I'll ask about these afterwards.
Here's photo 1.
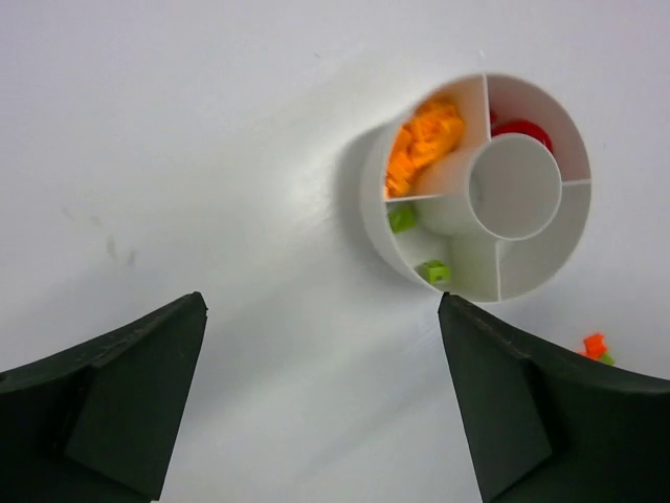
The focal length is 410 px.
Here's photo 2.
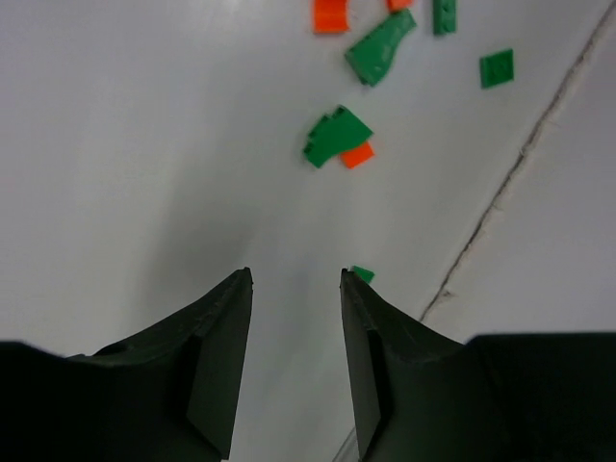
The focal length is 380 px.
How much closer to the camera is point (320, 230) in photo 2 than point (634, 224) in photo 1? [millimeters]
167
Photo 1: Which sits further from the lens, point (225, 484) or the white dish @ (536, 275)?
point (225, 484)
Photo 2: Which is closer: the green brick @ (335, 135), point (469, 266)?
green brick @ (335, 135)
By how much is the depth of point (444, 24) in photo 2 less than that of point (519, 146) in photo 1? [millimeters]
68
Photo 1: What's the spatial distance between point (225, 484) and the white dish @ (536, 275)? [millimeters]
299
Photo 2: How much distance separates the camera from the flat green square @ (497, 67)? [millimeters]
196
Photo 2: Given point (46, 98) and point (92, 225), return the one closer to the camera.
point (46, 98)
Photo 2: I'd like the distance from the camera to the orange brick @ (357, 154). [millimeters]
200
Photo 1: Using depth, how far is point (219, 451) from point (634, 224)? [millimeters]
433
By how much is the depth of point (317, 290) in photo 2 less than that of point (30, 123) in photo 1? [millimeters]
52
